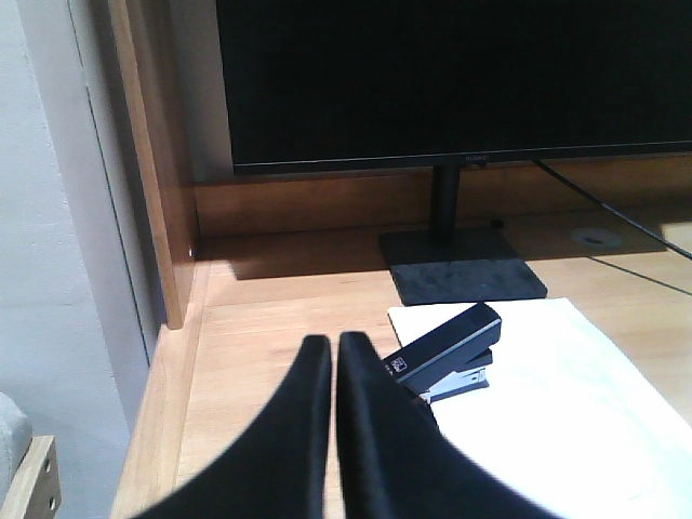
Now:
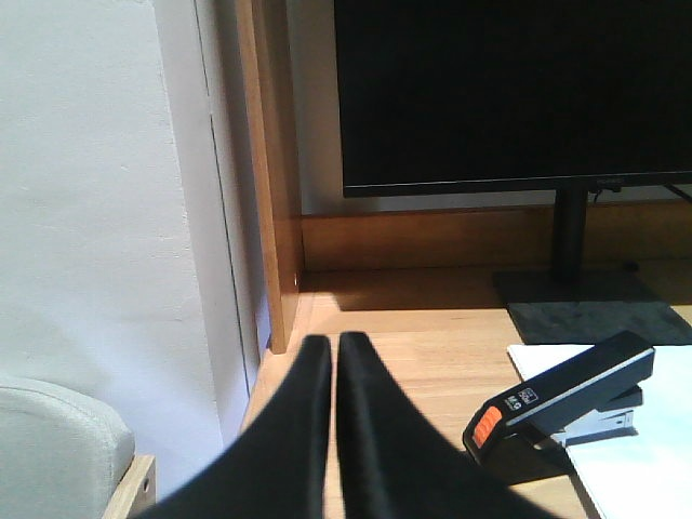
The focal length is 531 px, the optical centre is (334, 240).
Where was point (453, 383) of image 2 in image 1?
hidden
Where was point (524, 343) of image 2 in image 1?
[403, 304]
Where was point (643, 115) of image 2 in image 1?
[506, 99]
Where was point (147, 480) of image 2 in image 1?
[48, 460]
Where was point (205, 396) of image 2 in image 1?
[102, 373]
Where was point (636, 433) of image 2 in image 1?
[488, 385]
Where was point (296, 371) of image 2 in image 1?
on the gripper
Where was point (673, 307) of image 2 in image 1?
[527, 263]
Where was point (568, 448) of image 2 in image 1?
[432, 404]
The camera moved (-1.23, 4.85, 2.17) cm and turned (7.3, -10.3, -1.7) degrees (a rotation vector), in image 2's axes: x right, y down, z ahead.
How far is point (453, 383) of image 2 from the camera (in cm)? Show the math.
Same point in image 1: hidden, so can't triangulate
Depth: about 50.4 cm
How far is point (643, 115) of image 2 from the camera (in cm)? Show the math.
Same point in image 1: (506, 99)
Lens distortion: small
Corrected for the turn = (506, 99) rotated by (-7.3, 10.3, 1.7) degrees = (617, 168)
Shift in y = 168 - 115 = 53 px
Pixels from centre = 168 - 240 = -72 px
Depth = (focal length * move down - pixels from centre * move ahead) / shift = (531 * 4.85 - (-72) * 2.17) / 53 = (2575.35 - (-156.24)) / 53 = 2731.59 / 53 = 51.5 cm
